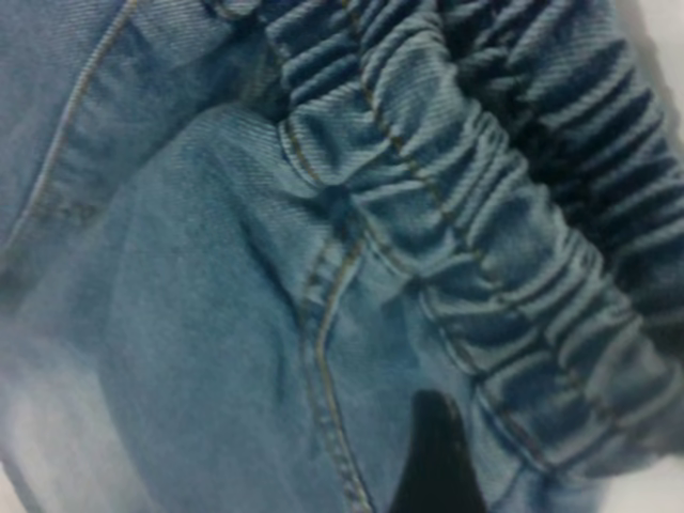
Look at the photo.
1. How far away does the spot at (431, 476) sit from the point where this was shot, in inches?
3.7in
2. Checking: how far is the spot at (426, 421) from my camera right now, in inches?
4.3in
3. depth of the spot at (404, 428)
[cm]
17.7cm
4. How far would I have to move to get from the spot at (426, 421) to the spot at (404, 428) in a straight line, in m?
0.069m
